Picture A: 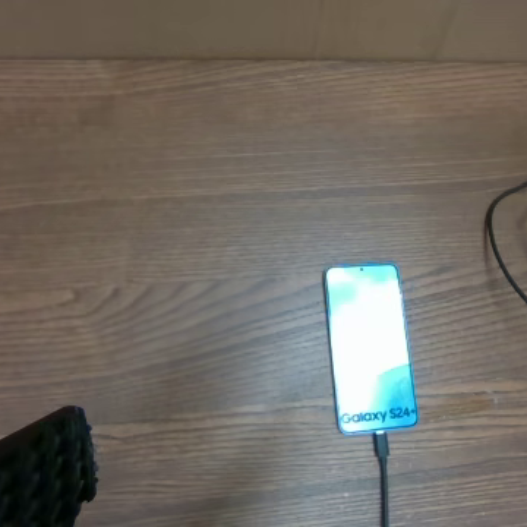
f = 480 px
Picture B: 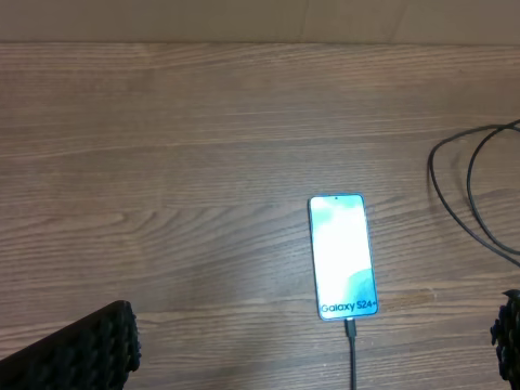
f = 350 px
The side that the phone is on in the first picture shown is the right.
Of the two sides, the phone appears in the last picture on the right.
